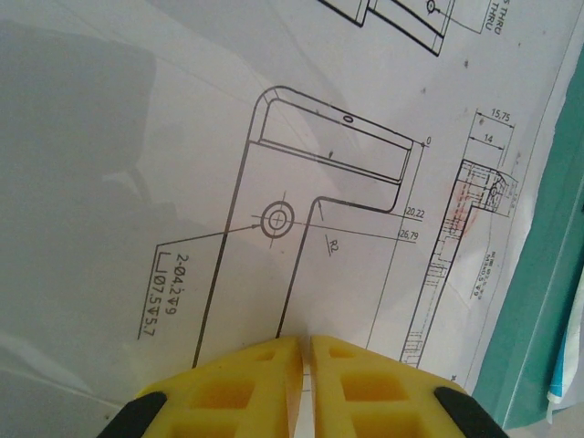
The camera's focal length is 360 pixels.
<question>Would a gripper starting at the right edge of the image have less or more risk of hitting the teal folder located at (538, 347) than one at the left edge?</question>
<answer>more</answer>
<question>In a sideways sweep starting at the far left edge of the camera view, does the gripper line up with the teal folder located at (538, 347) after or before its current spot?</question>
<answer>after</answer>
